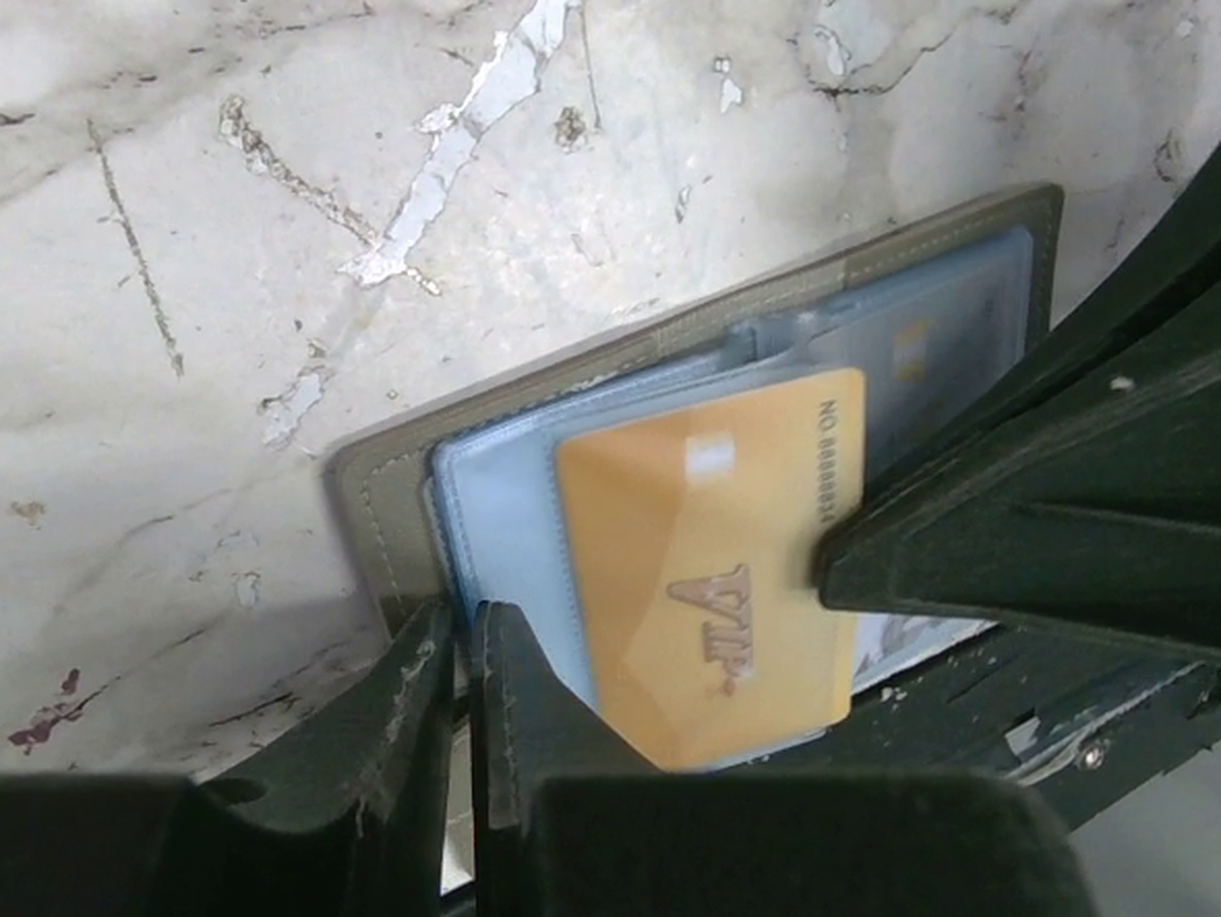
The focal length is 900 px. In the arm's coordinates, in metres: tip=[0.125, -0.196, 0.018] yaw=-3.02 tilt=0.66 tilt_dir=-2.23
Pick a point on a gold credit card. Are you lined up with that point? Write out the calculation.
Gold credit card: pixel (704, 580)
Going straight down, the gripper lands at: (445, 595)
Offset right in the image ≈ 0.045 m
Offset up in the image ≈ -0.002 m
Image right, in the arm's axes = (cos(yaw), sin(yaw)) = (cos(-3.02), sin(-3.02)) = (-0.993, -0.121)
Image up, in the arm's axes = (-sin(yaw), cos(yaw)) = (0.121, -0.993)
Move = offset right × image right + offset up × image up = 0.045 × (-0.993, -0.121) + (-0.002) × (0.121, -0.993) = (-0.045, -0.003) m
New position = tip + move = (0.125, -0.196) + (-0.045, -0.003) = (0.080, -0.199) m
Distance to move = √((-0.045)² + (-0.003)²) = 0.045 m
Lined up (within 0.02 m)? 0.045 ≥ 0.02, so no
